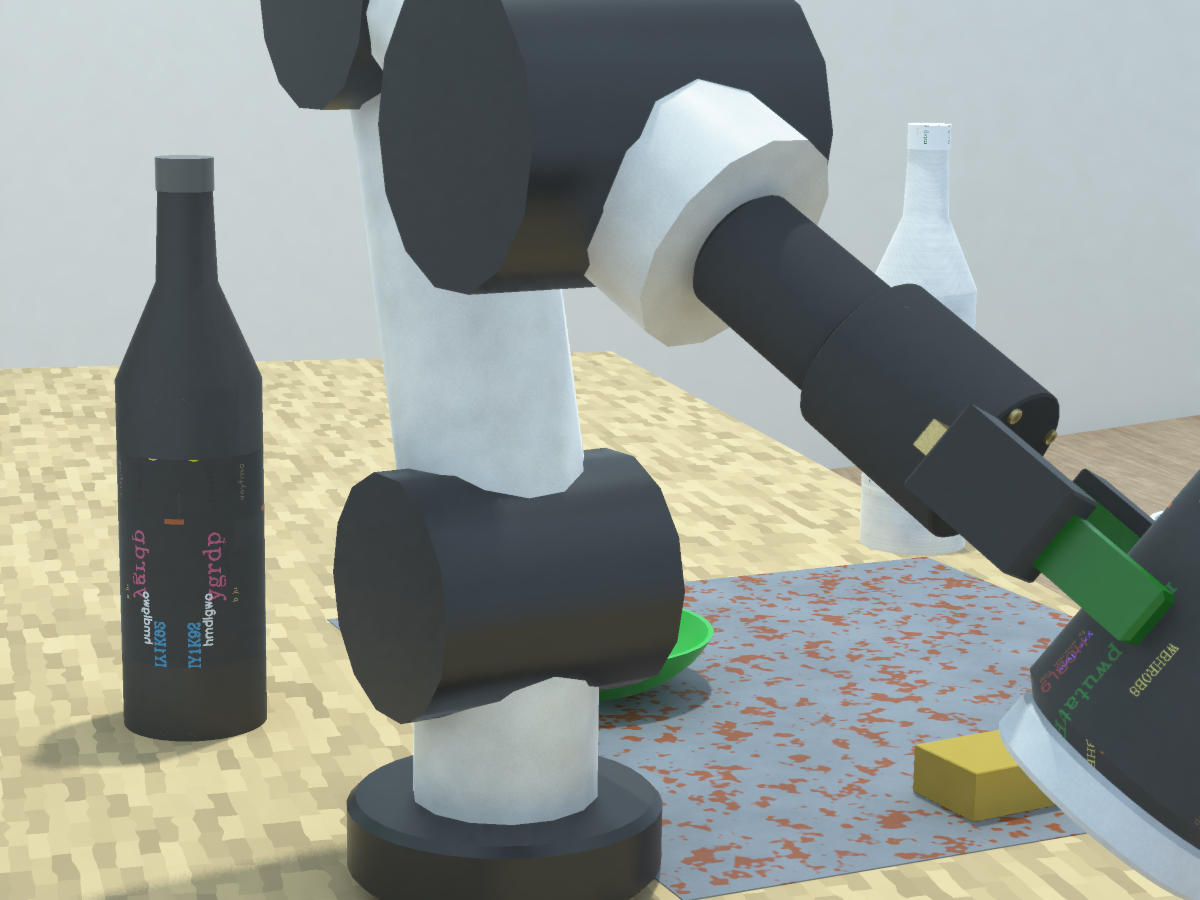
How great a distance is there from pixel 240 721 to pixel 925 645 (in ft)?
1.412

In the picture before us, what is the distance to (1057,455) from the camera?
18.777 feet

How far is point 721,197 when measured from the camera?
28.37 inches

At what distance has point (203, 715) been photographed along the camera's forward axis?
3.901 ft

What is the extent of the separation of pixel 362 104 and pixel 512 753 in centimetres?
28.6

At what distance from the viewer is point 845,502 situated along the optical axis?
70.18 inches

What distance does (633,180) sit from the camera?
2.366 ft

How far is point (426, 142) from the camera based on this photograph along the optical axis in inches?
30.08

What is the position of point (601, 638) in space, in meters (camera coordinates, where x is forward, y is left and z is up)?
(0.969, -0.001, -0.080)

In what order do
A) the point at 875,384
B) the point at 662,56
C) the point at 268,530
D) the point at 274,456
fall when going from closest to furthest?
the point at 875,384
the point at 662,56
the point at 268,530
the point at 274,456

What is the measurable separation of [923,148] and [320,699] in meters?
0.606

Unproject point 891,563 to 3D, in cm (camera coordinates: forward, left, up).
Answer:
(158.8, -20.3, -7.9)

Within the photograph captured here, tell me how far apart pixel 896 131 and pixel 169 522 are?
4.464 meters

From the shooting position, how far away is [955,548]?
162.7cm

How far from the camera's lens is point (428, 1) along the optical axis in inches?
29.68

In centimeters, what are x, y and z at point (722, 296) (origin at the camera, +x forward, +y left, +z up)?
(72.6, -3.9, 4.9)

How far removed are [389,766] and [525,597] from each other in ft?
0.495

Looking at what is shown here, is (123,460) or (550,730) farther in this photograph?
(123,460)

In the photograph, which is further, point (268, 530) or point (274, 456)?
point (274, 456)

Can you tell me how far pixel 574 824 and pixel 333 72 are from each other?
33.7 cm

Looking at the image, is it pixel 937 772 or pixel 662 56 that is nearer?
pixel 662 56

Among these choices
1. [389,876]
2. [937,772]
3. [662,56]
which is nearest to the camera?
[662,56]

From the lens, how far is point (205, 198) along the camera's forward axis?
3.822 ft
